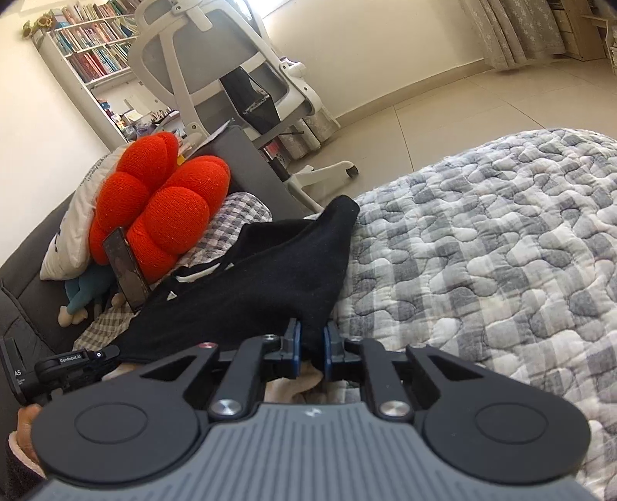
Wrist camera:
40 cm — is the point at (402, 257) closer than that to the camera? yep
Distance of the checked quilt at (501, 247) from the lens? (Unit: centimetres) 14.5 cm
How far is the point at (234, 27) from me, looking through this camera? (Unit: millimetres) 726 mm
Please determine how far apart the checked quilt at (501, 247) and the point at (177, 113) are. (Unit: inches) 49.9 in
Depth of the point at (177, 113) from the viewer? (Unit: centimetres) 102.3 cm
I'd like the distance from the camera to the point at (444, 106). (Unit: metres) 1.332 m
